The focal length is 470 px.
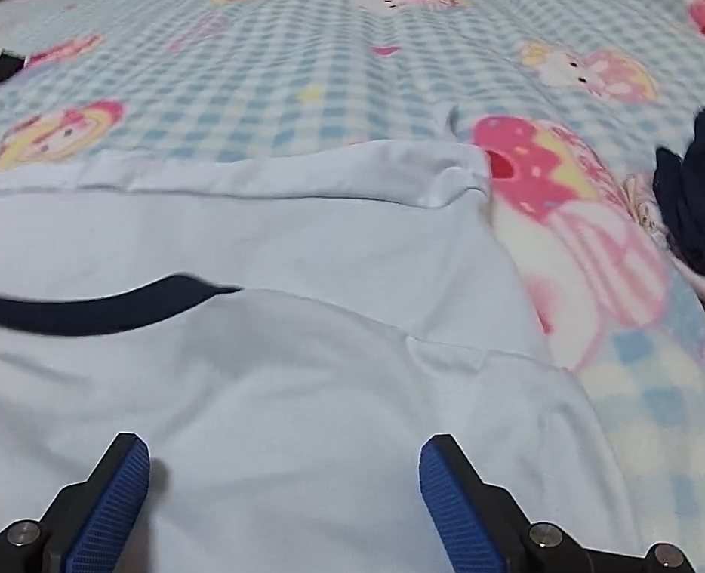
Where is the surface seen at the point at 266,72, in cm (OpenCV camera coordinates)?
(-6.5, -17.9, 35.2)

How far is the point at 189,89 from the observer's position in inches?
12.85

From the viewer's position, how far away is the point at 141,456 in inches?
3.98

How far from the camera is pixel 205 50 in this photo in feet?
1.357

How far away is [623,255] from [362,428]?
14.1cm

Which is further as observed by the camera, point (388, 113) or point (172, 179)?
point (388, 113)

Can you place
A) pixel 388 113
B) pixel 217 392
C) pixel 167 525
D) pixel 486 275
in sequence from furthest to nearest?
pixel 388 113, pixel 486 275, pixel 217 392, pixel 167 525

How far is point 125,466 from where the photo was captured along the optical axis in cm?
9.0

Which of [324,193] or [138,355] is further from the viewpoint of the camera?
[324,193]

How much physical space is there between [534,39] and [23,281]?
0.557 m

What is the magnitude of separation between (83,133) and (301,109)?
0.153 m

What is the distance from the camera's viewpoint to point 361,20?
504 mm

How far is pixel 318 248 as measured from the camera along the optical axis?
0.605ft

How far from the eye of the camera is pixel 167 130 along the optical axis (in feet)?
0.875

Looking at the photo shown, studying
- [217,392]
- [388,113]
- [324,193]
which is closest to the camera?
[217,392]

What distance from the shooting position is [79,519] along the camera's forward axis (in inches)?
2.65

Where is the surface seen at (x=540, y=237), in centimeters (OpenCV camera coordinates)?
(8.3, -2.2, 19.2)

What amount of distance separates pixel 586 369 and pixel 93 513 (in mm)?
142

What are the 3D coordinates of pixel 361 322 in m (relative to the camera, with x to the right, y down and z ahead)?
(0.003, 0.012, 0.154)

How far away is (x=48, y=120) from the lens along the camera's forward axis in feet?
0.990

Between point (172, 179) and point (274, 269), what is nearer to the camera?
point (274, 269)

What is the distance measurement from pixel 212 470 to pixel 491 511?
0.235 ft

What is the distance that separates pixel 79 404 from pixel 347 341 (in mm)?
90
